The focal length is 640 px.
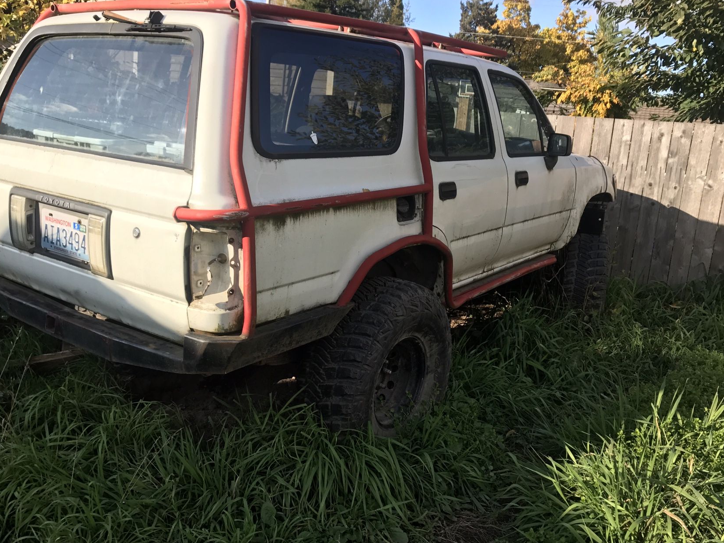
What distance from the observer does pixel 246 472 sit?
2.77 meters

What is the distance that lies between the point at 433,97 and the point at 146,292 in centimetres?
195

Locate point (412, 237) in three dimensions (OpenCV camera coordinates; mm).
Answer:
(255, -172, 3240)

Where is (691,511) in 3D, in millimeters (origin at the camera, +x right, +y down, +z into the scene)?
(1352, 985, 2646)

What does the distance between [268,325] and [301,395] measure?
1.93 ft

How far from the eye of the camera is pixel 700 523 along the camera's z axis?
2679 millimetres

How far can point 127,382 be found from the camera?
3298 millimetres

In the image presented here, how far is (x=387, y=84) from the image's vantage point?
10.5 ft

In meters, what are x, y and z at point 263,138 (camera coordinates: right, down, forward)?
(-0.39, -0.52, 2.51)

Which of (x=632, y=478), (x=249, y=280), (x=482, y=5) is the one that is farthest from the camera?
(x=482, y=5)

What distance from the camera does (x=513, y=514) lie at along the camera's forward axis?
297 cm

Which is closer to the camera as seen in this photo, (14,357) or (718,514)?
(718,514)

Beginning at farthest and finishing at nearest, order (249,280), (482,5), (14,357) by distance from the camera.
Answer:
(482,5)
(14,357)
(249,280)

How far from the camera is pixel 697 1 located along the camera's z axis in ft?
22.6

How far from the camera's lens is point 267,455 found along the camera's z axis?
2781mm

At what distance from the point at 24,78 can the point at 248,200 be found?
167 centimetres

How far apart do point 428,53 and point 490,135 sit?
75cm

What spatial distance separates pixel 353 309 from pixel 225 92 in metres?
1.16

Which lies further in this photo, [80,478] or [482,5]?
[482,5]

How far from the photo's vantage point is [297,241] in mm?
2583

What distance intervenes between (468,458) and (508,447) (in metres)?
0.36

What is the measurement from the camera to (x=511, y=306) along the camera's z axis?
475cm

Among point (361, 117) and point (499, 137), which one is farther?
point (499, 137)
